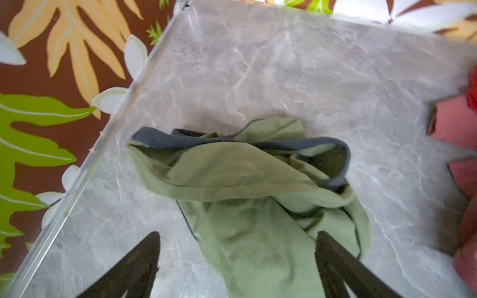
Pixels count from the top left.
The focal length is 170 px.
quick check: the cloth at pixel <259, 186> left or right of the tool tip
right

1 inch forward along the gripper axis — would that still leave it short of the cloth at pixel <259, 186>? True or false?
true

